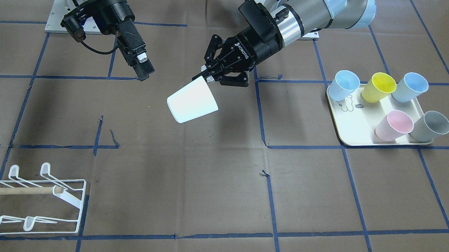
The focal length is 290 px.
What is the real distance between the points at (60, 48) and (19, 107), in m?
0.244
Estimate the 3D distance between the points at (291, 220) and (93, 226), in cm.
50.7
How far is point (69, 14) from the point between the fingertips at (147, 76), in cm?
18.0
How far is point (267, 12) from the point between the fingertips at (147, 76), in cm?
26.7
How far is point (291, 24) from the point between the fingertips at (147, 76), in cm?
30.2
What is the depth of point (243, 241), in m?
0.736
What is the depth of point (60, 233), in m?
0.718
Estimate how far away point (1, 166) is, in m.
0.798
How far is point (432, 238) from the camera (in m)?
0.761
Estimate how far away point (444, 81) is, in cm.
102.6
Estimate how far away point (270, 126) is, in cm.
90.1
